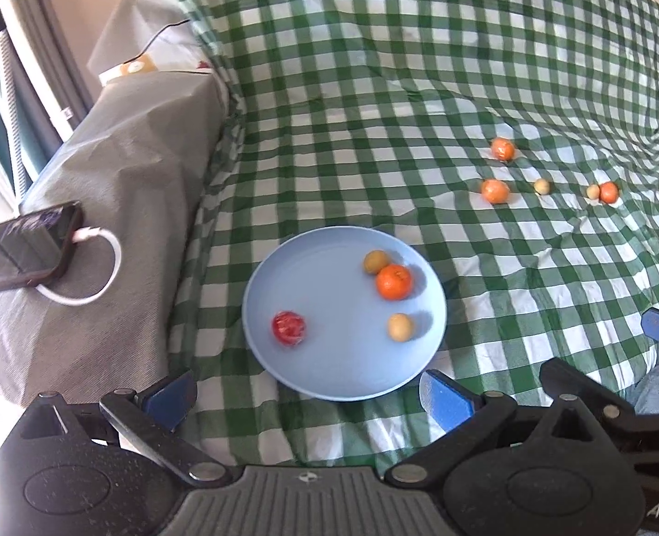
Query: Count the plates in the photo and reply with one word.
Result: One
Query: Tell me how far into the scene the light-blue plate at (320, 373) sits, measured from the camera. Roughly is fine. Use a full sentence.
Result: In camera coordinates, the light-blue plate at (320, 373) has a depth of 31 cm.
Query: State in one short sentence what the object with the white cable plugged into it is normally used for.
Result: It is normally used for making calls, sending messages and running apps.
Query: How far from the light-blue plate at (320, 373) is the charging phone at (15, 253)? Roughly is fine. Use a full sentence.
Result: distance from the charging phone at (15, 253) to the light-blue plate at (320, 373) is roughly 30 cm
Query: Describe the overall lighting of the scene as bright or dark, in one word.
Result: Bright
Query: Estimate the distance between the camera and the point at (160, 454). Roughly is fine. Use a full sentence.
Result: The z-distance from the camera to the point at (160, 454) is 6 cm.
